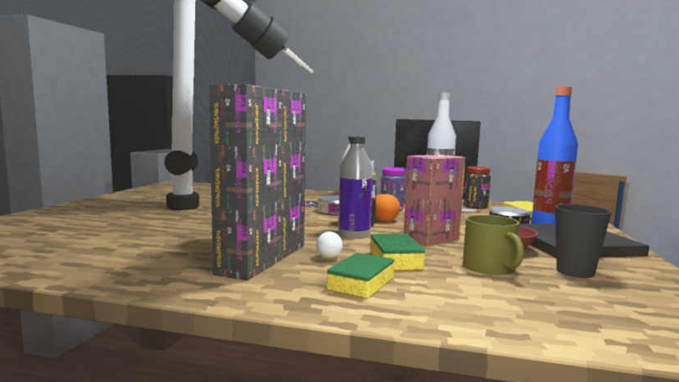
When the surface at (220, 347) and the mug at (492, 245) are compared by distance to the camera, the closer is the mug at (492, 245).
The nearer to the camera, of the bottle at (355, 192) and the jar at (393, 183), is the bottle.
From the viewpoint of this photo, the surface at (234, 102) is 24 in away.
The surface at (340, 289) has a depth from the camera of 23 in.
